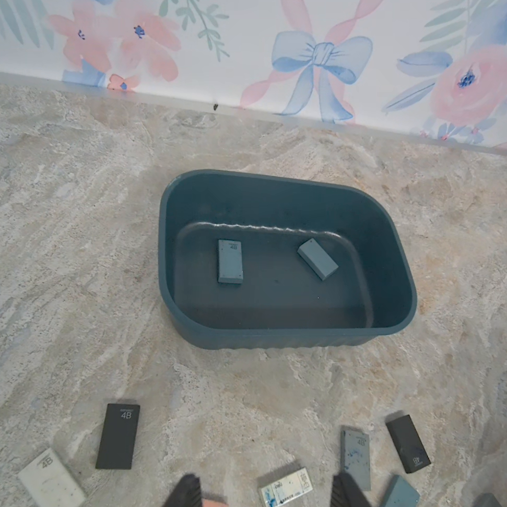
Q1. how far in front of the tool tip is the black eraser at x=117, y=446, along the approach
A) 25.0 centimetres
B) 12.5 centimetres
A1. B

Q2. Should the hand be moved left or right to match up with the black eraser at x=117, y=446?
A) right
B) left
A2. B

